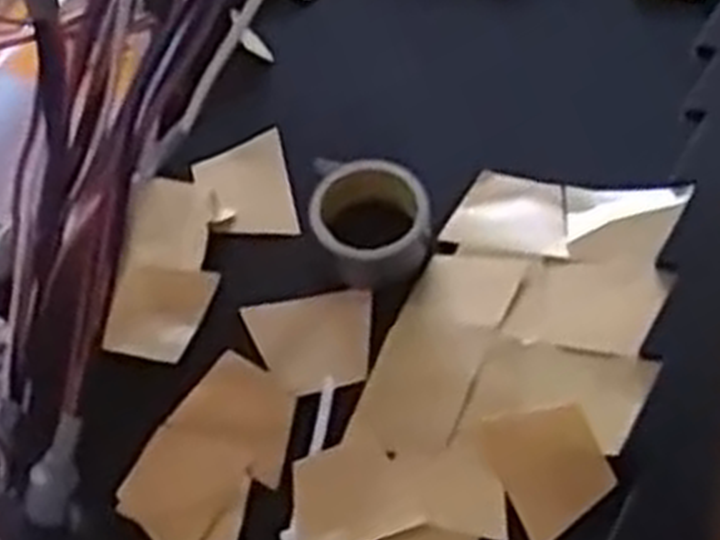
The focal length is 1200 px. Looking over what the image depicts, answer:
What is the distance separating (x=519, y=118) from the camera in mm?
421

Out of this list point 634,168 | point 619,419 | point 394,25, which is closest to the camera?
point 619,419

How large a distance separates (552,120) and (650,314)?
86mm

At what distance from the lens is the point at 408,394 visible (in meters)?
0.374

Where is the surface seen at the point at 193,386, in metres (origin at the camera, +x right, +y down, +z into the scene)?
(-0.053, 0.037, 0.387)

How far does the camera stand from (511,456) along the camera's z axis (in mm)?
361

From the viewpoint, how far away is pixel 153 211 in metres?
0.410

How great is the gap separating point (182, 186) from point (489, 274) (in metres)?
0.110

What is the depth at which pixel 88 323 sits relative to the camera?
1.109 ft

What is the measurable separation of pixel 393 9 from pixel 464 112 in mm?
57

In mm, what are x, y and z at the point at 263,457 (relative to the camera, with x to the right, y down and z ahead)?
(-30, 59, 378)

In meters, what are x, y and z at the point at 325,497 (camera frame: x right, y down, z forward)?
(-0.011, 0.070, 0.369)

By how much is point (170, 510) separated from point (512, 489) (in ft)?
0.360

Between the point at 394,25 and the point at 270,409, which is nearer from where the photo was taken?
the point at 270,409

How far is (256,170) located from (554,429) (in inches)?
5.55

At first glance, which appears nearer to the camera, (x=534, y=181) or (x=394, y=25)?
(x=534, y=181)

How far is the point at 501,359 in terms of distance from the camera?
373mm

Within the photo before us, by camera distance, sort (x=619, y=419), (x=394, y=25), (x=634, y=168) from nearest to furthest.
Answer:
(x=619, y=419) < (x=634, y=168) < (x=394, y=25)

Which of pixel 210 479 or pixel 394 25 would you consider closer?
pixel 210 479

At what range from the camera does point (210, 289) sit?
1.291ft

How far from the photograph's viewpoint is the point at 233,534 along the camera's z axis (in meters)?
0.377

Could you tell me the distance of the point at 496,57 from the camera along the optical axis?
437 millimetres

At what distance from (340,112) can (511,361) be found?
11.7cm
